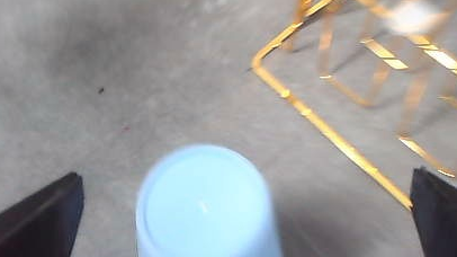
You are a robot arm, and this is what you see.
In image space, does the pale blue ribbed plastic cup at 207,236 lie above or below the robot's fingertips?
below
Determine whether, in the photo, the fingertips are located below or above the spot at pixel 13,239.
above
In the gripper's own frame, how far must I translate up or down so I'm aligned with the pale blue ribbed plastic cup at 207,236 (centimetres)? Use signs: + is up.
-6.8
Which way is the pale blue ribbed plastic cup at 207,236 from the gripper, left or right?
left
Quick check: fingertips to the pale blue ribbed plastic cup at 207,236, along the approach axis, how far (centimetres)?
6.5
